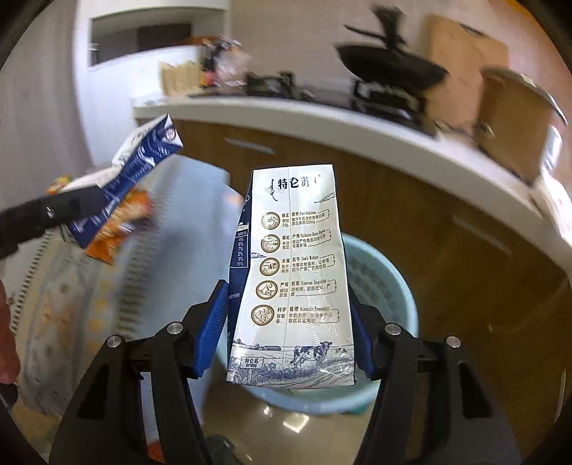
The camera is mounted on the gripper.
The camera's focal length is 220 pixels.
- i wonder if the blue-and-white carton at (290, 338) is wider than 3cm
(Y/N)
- Y
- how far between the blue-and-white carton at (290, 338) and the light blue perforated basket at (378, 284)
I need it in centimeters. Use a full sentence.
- distance from the blue-and-white carton at (290, 338) to the light blue perforated basket at (378, 284) is roughly 28.0cm
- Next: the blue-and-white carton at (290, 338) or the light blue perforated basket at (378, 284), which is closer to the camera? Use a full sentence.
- Of the light blue perforated basket at (378, 284) and the blue-and-white carton at (290, 338), the one nearer the lens is the blue-and-white carton.
